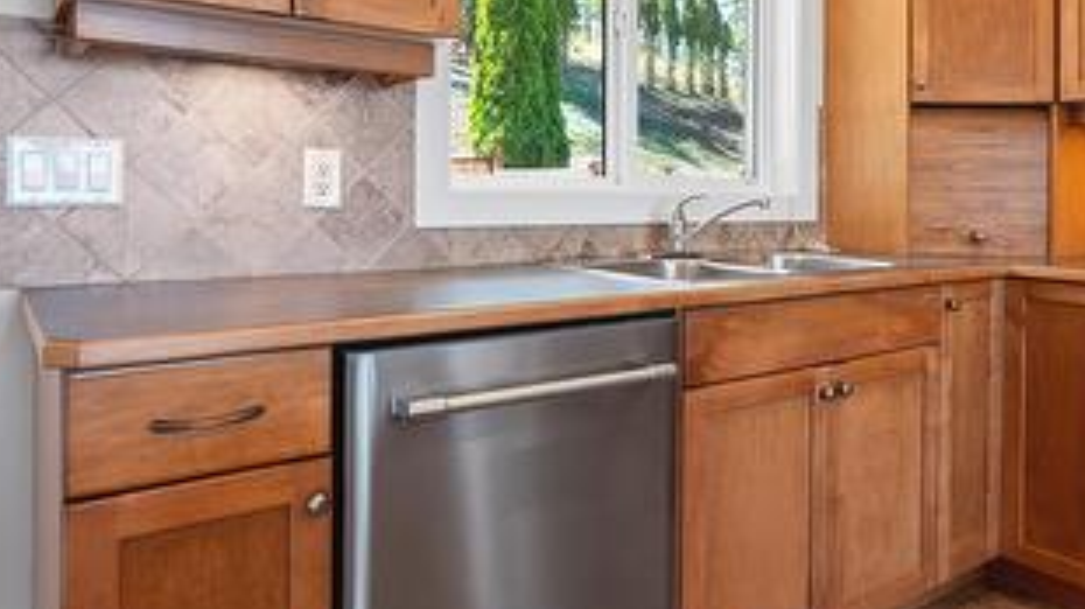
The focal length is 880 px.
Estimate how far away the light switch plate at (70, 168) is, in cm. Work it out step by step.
Endpoints: (4, 172), (123, 172)
Physical size ≈ 21.2 cm
Apparent size = 123 - 4 = 119 px
Distance = focal length × physical size / apparent size = 880 × 21.2 / 119 = 156.8 cm
